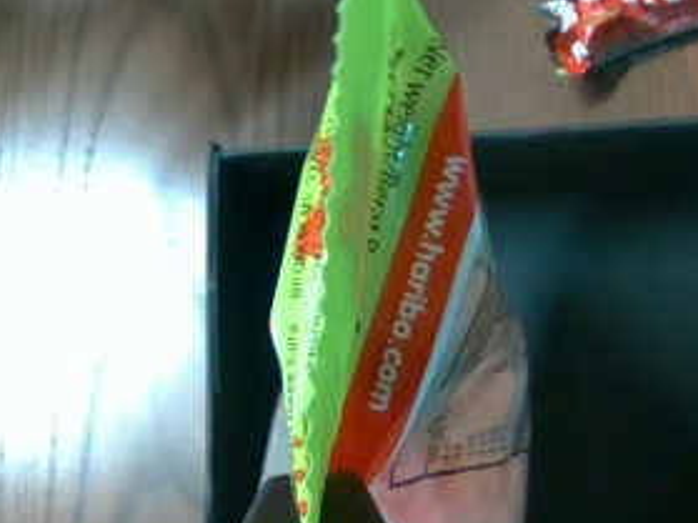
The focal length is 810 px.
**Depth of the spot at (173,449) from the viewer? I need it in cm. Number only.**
32.8

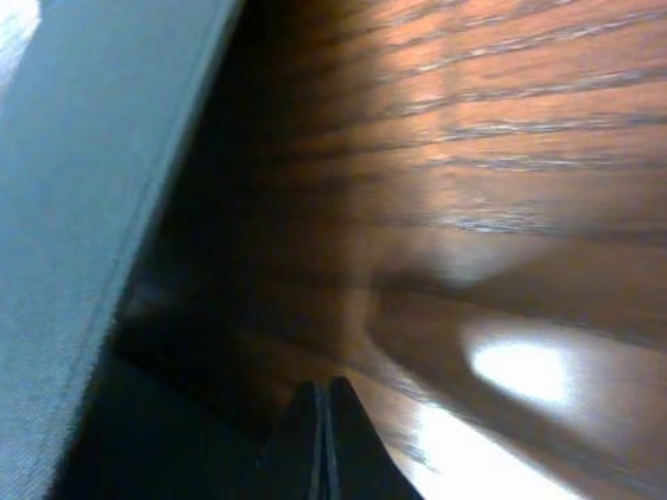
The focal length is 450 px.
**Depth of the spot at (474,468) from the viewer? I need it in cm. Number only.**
9.4

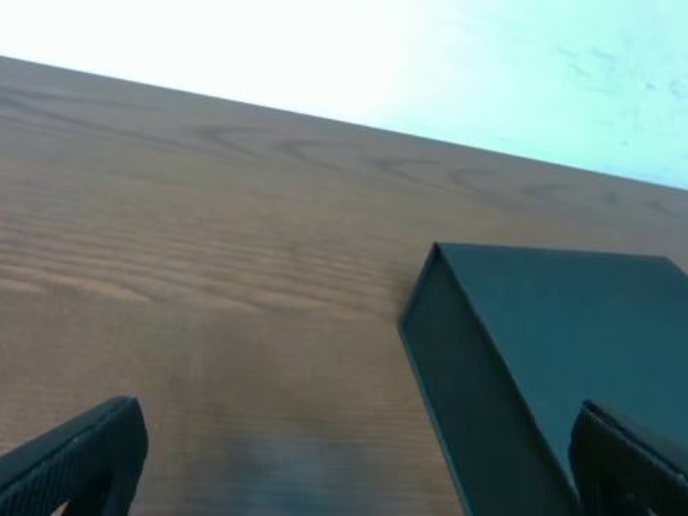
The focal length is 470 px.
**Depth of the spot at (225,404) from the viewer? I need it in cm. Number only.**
26.3

